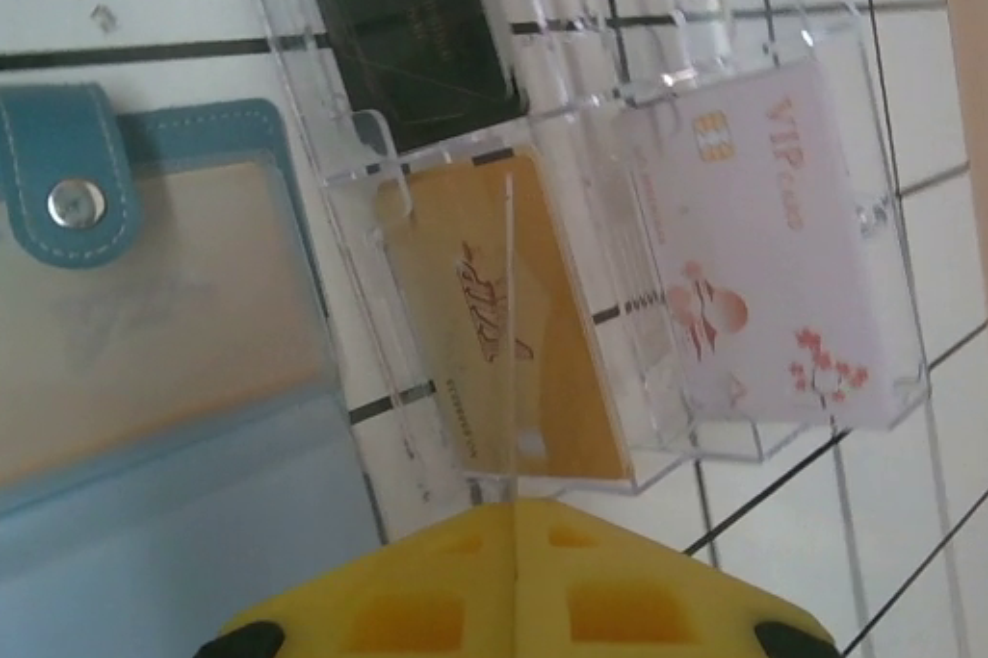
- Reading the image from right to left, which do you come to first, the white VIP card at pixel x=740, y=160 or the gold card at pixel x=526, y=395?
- The white VIP card.
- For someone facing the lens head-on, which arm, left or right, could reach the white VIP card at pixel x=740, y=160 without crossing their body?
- Left.
